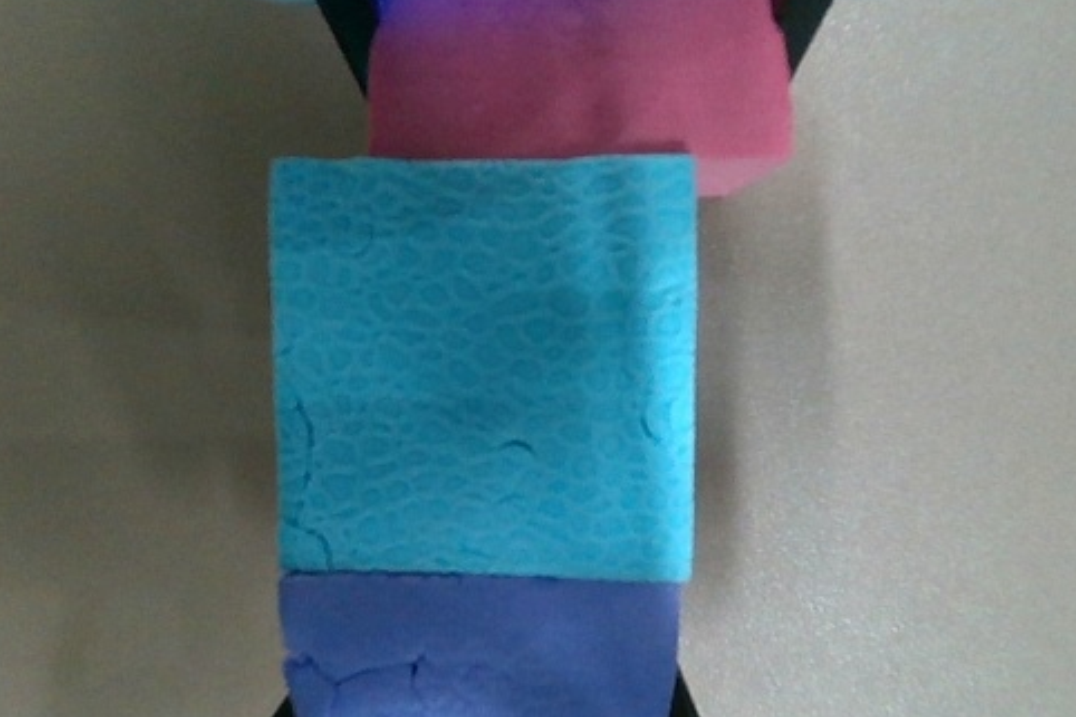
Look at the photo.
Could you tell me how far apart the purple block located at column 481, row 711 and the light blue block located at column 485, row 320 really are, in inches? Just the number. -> 2.1
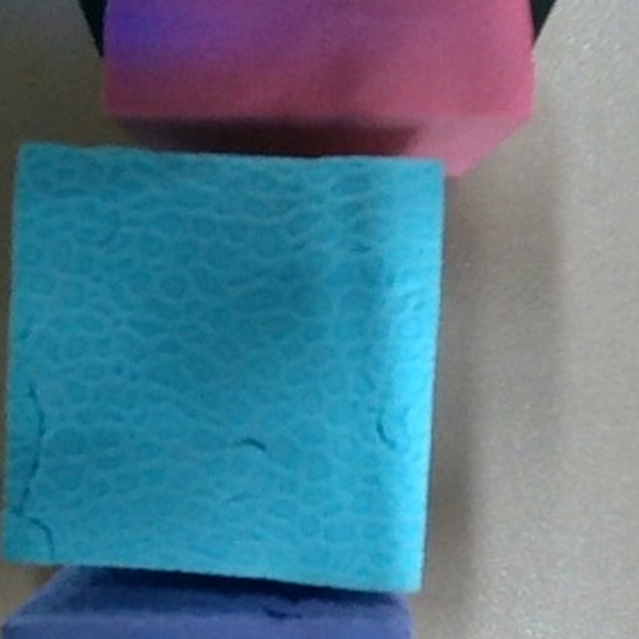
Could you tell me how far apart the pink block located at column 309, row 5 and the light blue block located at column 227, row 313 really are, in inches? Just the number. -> 1.7
